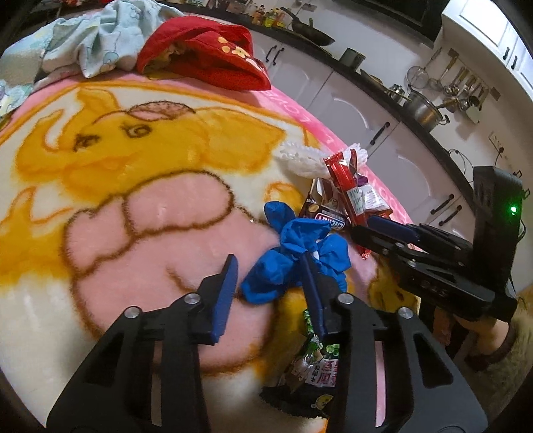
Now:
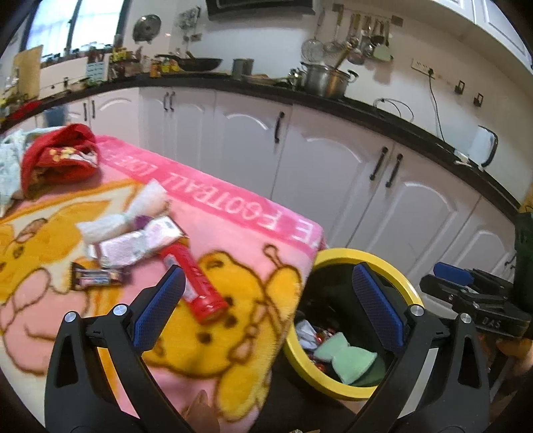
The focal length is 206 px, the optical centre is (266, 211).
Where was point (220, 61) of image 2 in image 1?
[332, 41]
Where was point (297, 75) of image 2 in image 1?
[398, 91]
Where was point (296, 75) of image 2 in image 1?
[398, 92]
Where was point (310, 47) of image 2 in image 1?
[417, 74]
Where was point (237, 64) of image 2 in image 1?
[350, 53]
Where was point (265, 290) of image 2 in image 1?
hidden
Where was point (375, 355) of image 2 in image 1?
hidden
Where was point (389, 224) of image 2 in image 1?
hidden
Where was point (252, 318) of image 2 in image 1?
hidden
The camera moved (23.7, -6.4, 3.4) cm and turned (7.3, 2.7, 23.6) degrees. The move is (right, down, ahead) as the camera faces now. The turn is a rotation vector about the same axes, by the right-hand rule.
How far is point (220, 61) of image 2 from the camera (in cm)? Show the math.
Match in image 1: (332, 41)
Lens distortion: too large to triangulate
Estimated depth ≈ 107.4 cm
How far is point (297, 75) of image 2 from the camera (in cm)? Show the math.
Match in image 1: (398, 91)
Lens distortion: too large to triangulate
Estimated depth ≈ 97.0 cm
